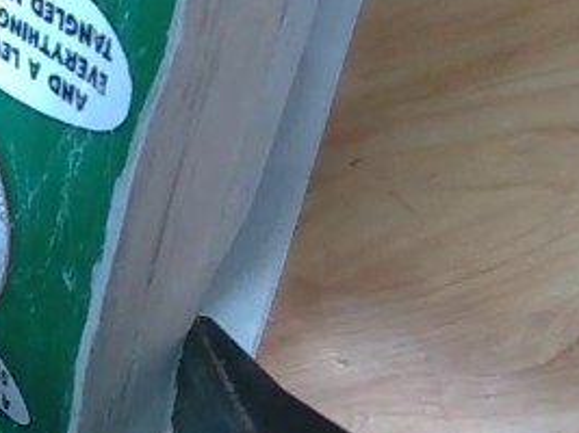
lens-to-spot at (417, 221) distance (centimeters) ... 13.9
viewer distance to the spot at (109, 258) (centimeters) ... 10.3
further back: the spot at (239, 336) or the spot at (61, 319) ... spot at (239, 336)
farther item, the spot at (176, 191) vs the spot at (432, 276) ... spot at (432, 276)
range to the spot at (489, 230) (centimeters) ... 13.5
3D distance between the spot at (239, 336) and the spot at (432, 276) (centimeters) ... 3.3
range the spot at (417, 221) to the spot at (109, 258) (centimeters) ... 5.2
